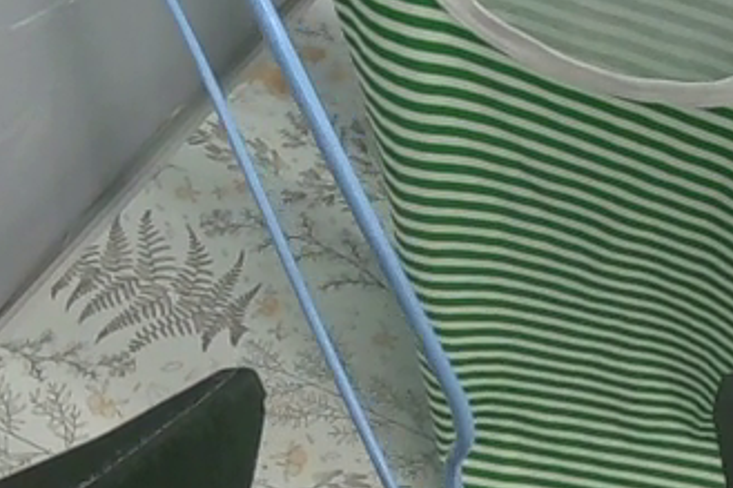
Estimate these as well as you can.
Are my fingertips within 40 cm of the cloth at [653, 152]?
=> Yep
